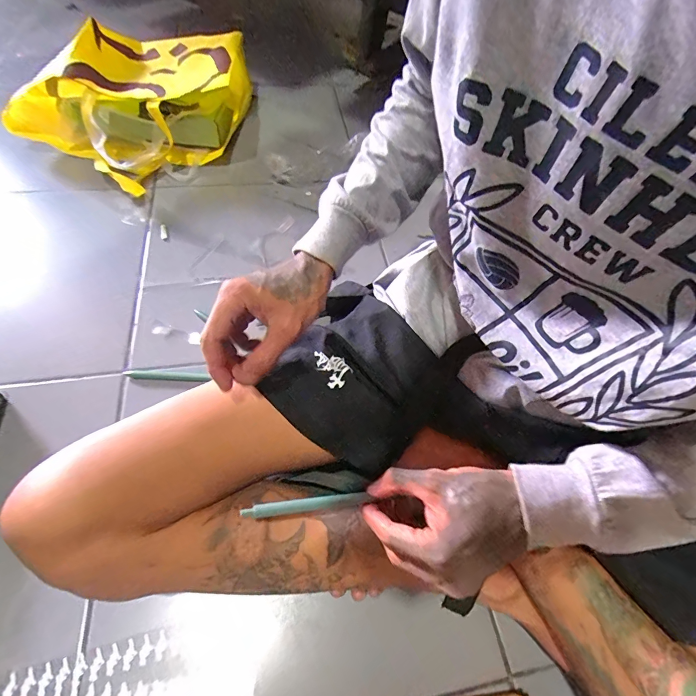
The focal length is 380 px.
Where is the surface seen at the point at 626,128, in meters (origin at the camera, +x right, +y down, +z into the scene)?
(0.131, -0.103, 0.177)

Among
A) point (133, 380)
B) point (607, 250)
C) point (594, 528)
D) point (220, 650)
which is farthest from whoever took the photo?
point (133, 380)

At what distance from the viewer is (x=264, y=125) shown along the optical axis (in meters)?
0.907

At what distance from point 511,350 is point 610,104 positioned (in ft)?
0.618

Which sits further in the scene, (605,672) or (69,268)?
(69,268)

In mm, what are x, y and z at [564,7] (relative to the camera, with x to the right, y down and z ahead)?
(100, -157, 174)

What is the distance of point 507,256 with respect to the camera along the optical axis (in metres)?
0.282

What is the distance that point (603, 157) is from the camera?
19.1 centimetres

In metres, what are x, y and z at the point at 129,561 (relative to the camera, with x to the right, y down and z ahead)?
(-0.173, 0.170, 0.311)

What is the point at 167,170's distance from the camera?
0.752 meters

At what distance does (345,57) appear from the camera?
99.4cm

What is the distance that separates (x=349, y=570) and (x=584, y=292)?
1.019 ft

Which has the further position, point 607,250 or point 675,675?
point 675,675

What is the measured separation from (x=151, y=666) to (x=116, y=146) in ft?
2.802

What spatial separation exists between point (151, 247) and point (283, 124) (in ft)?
1.697

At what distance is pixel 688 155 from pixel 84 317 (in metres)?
0.894

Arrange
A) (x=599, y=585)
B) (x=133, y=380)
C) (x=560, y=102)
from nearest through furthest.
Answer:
(x=560, y=102)
(x=599, y=585)
(x=133, y=380)

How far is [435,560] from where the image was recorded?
0.885 ft

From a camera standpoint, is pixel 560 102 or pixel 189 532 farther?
pixel 189 532

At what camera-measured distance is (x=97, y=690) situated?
358mm

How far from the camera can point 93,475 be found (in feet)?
1.043

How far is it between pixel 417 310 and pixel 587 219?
210 millimetres

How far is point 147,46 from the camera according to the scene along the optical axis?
84.8 centimetres
